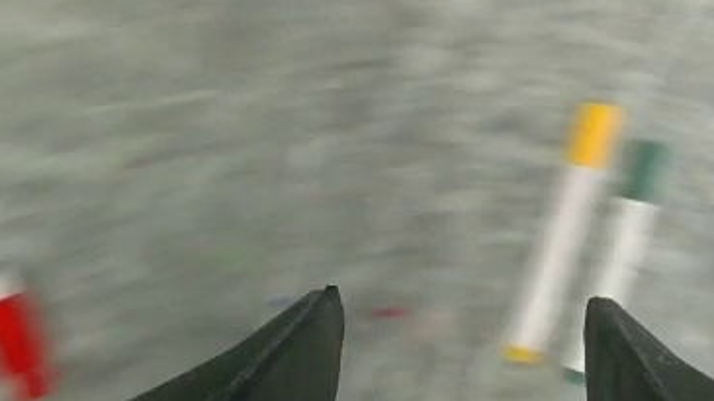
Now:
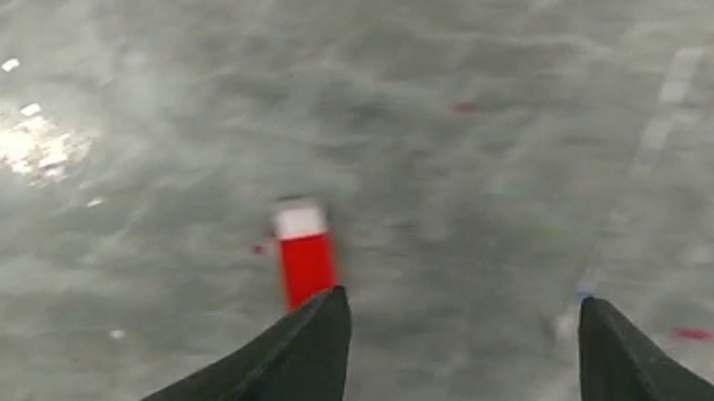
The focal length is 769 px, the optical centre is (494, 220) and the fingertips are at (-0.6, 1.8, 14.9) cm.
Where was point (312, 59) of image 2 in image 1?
out of view
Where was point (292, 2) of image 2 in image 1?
out of view
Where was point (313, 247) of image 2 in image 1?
[13, 309]
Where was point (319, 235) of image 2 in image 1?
[17, 296]
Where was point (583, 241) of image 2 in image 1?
[266, 256]
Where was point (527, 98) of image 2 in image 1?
[184, 147]
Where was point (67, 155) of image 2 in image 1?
out of view
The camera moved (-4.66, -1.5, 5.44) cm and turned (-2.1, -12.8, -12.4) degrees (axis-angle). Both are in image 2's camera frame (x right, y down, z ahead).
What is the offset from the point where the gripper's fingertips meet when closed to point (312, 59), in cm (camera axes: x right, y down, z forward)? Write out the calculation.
Match in image 1: out of view, so can't triangulate
Depth by eye ≈ 19.5 cm
Right of the camera = (x - centre x) × depth / focal length = (312 - 494) × 19.5 / 769 = -4.6 cm
Down from the camera = (y - centre y) × depth / focal length = (59 - 220) × 19.5 / 769 = -4.1 cm
From the fingertips = (right, down, depth) - fingertips = (-4.6, -4.1, 19.5) - (-0.6, 1.8, 14.9) = (-4.0, -5.9, 4.6) cm
Between the fingers? no
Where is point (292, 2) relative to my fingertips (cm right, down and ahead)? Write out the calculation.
Match in image 1: out of view, so can't triangulate
Depth by eye ≈ 19.0 cm
Right of the camera = (x - centre x) × depth / focal length = (292 - 494) × 19.0 / 769 = -5.0 cm
Down from the camera = (y - centre y) × depth / focal length = (2 - 220) × 19.0 / 769 = -5.4 cm
From the fingertips = (right, down, depth) - fingertips = (-5.0, -5.4, 19.0) - (-0.6, 1.8, 14.9) = (-4.4, -7.2, 4.1) cm
Between the fingers? no
